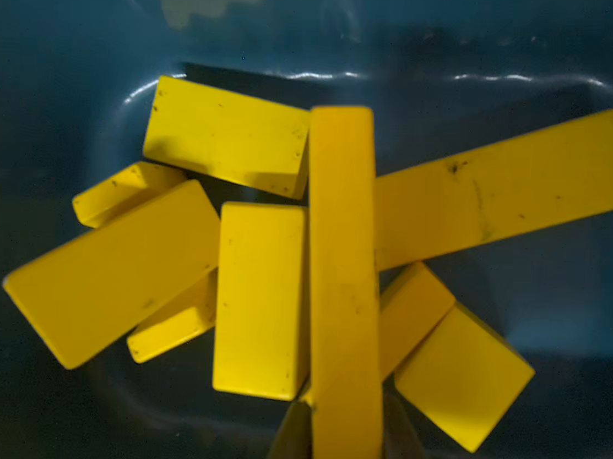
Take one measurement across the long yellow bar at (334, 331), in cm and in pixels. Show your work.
True size ~ 1.4 cm
Endpoints: (311, 332), (377, 331)
Size in pixels = sqrt((377 - 311)**2 + (332 - 331)**2) = 66 px
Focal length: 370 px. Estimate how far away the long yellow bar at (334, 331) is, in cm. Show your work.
Depth = focal length * true size / size in pixels = 370 * 1.4 / 66 = 7.8 cm
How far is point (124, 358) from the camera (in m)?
0.153
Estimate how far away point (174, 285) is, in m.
0.118
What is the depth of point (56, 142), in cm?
13.5
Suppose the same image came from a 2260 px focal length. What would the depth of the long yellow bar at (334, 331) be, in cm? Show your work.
Depth = focal length * true size / size in pixels = 2260 * 1.4 / 66 = 47.9 cm
